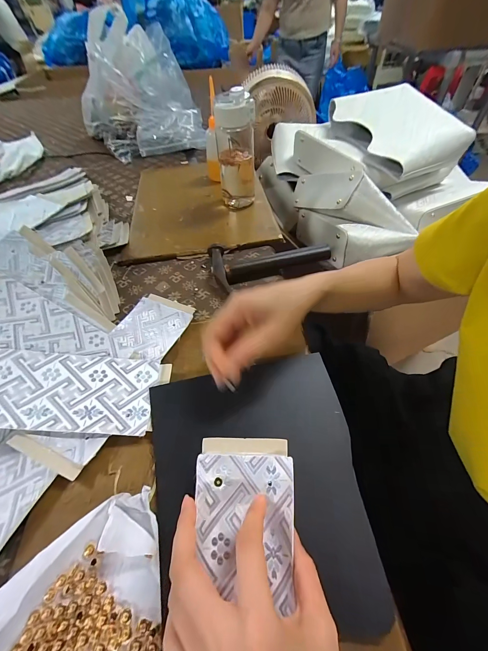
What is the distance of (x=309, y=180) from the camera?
74.9cm

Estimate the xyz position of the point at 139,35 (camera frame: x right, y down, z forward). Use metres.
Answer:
(-0.292, -0.809, 0.743)

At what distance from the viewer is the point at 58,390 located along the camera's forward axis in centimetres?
30.3

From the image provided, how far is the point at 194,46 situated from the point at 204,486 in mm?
2516

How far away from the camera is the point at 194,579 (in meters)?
0.169

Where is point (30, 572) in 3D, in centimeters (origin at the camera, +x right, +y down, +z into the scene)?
(-16.4, 18.9, 20.0)

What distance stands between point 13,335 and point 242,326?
29.8 centimetres

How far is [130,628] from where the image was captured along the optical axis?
201 millimetres

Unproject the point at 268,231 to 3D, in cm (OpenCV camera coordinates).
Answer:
(4.7, -18.6, 52.5)

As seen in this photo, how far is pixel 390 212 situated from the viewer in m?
0.622

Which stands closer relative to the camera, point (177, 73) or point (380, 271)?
point (380, 271)

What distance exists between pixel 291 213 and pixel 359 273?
2.209ft

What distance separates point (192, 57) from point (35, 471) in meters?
2.544

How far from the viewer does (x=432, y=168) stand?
0.681 meters

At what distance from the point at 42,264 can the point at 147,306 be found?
157 millimetres

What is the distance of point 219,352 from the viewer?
0.275 m

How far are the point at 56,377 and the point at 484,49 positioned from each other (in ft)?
9.690

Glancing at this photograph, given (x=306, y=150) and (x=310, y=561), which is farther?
(x=306, y=150)

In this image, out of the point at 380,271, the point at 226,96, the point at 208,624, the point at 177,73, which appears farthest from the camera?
the point at 177,73

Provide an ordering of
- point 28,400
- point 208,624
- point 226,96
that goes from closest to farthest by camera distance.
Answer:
point 208,624, point 28,400, point 226,96

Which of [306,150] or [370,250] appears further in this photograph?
[306,150]

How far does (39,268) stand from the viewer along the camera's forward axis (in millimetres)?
378

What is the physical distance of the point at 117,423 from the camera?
0.289 m
